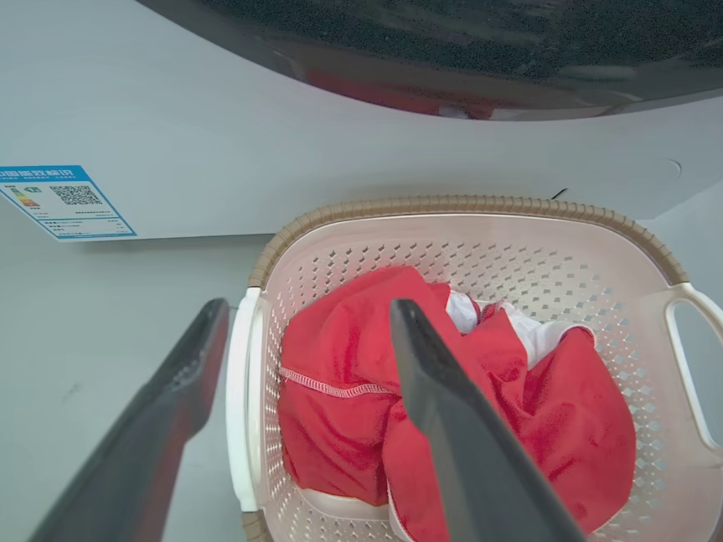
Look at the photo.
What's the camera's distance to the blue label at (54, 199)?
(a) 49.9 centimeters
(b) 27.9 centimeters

b

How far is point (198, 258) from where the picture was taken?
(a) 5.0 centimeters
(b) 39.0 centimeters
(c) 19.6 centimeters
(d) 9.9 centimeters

b

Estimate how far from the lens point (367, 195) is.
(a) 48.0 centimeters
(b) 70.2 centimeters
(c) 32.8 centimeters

c

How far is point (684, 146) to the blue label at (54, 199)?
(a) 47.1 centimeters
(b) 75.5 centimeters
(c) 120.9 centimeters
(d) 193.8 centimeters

a

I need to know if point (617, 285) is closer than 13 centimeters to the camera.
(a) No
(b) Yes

a

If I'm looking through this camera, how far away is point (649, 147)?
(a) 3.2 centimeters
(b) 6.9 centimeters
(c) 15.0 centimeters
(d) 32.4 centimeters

d

